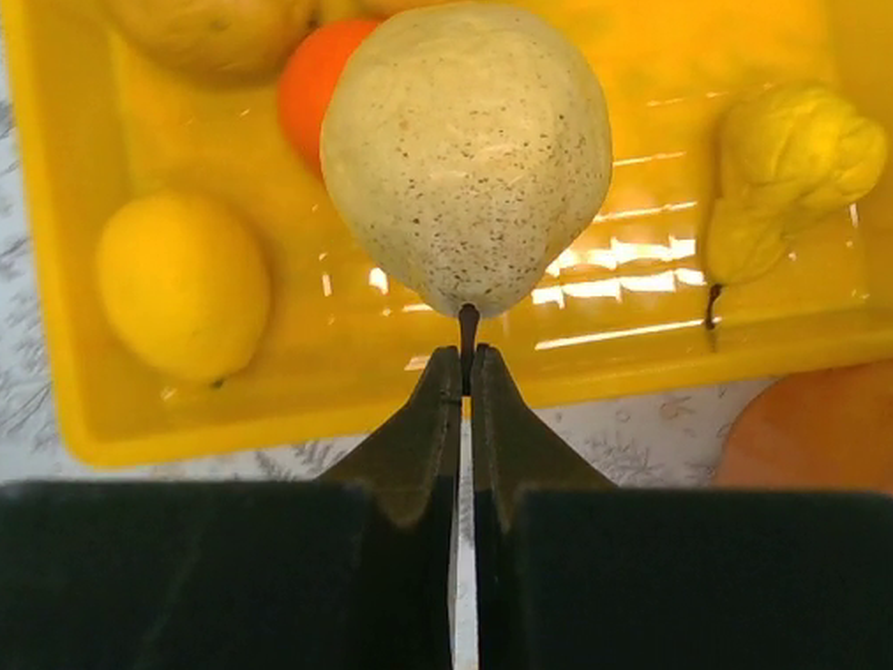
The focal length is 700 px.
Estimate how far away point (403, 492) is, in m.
0.075
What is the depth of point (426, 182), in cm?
14.5
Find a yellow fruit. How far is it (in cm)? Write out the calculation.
Pixel: (182, 268)
Endpoints: (183, 191), (183, 379)
Size in the image = 379 - 191 = 188 px
Physical size: about 7.8 cm
Distance = focal length * physical size / size in the image = 700 * 7.8 / 188 = 29.0 cm
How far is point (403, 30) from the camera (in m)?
0.157
